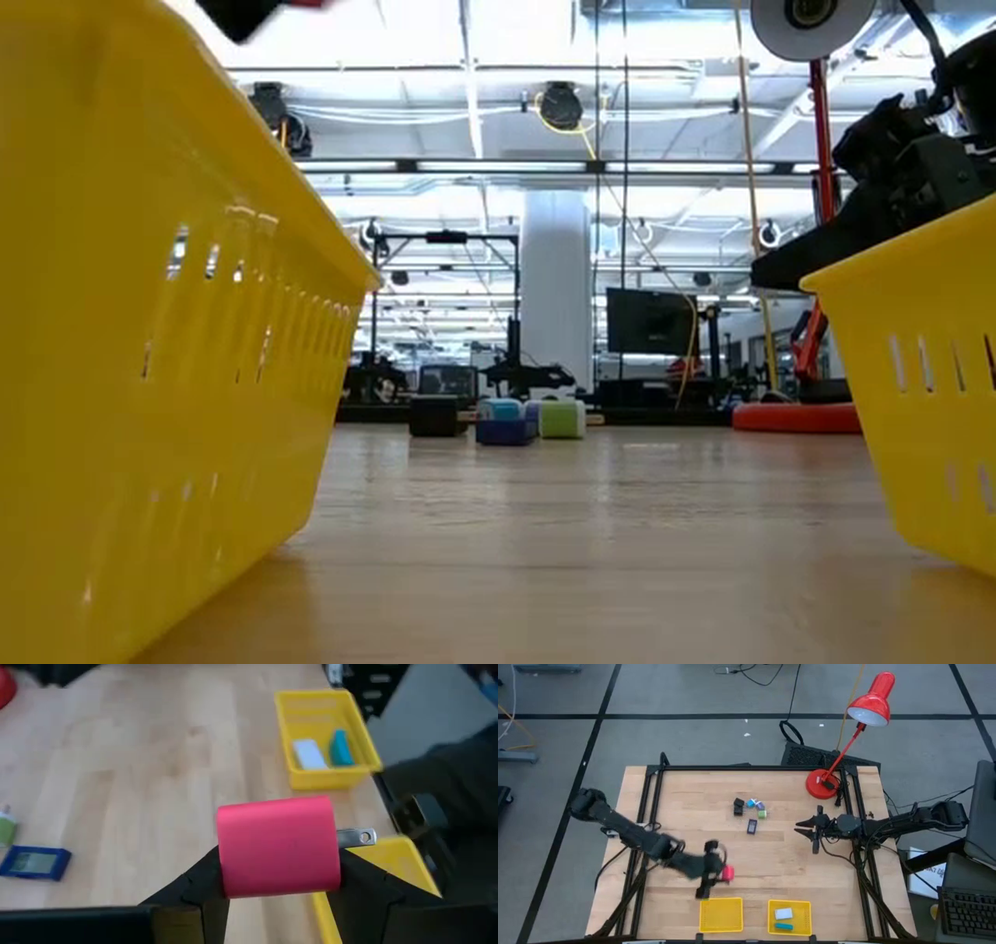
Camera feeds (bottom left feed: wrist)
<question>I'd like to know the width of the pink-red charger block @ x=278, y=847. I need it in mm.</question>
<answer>39 mm.</answer>
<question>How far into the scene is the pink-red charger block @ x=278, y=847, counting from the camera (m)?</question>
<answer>0.083 m.</answer>
